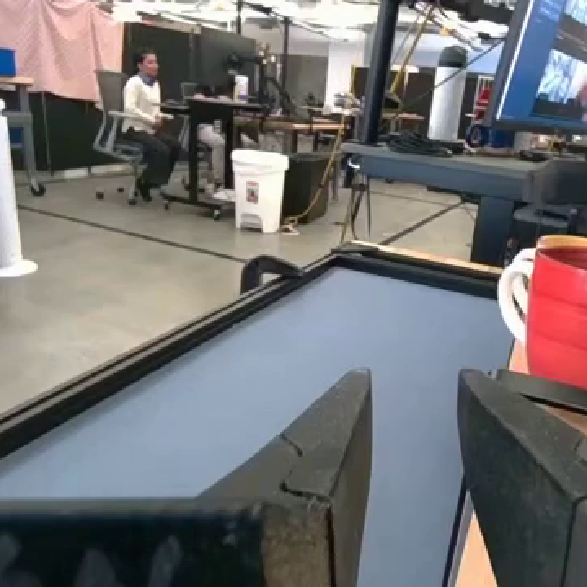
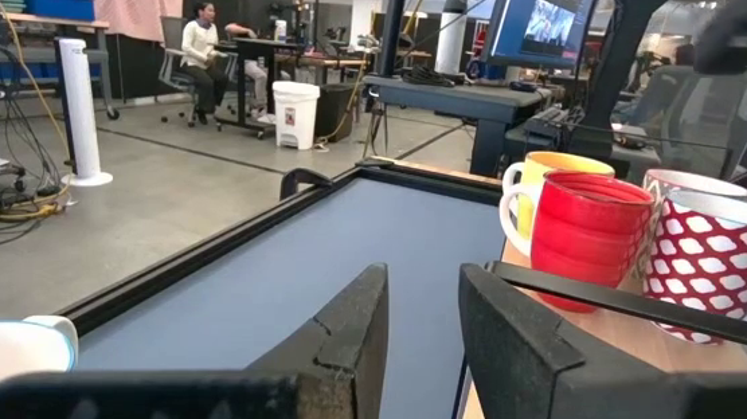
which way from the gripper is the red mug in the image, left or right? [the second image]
right

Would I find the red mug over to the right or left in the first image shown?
right

